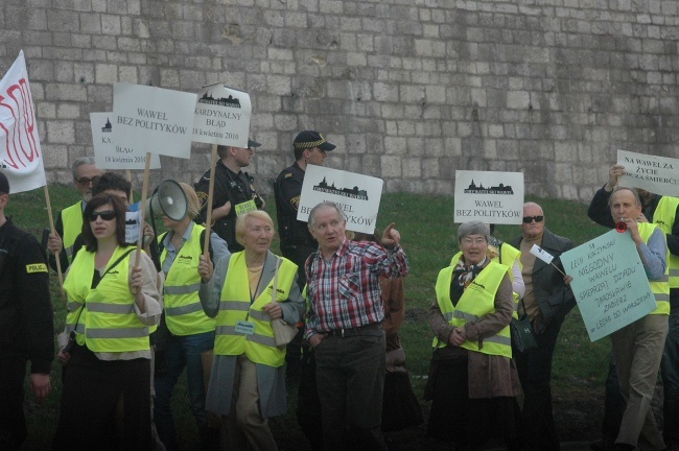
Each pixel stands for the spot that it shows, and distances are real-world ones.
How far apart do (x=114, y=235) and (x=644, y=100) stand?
22272 millimetres

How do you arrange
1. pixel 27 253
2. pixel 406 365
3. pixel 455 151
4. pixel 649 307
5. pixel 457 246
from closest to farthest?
pixel 27 253
pixel 649 307
pixel 406 365
pixel 457 246
pixel 455 151

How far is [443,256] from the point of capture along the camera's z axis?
2123 cm

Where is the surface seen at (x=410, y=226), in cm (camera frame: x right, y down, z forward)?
(92, 1, 2365)

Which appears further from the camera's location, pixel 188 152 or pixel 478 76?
pixel 478 76

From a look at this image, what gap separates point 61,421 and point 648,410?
14.6 ft

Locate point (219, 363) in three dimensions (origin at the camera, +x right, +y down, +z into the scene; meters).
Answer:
(-0.76, 0.88, 11.47)

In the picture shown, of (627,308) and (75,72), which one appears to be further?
(75,72)

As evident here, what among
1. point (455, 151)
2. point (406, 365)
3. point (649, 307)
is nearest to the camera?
point (649, 307)

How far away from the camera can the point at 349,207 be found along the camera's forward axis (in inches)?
484

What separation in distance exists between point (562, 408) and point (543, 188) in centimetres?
1538

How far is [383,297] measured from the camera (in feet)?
41.9

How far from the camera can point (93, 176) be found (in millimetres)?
13088

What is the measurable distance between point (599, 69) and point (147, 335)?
70.9ft

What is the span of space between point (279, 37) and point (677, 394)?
15.0m

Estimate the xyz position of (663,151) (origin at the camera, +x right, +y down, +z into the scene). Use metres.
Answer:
(5.70, -1.29, 31.71)

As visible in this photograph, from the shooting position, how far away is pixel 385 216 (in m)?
24.2

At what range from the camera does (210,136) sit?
1188 centimetres

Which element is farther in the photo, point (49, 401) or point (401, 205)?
point (401, 205)

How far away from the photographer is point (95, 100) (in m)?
24.7

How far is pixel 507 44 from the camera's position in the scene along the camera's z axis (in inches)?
1170

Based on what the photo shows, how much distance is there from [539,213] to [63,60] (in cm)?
1238

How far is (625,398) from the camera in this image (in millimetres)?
12726
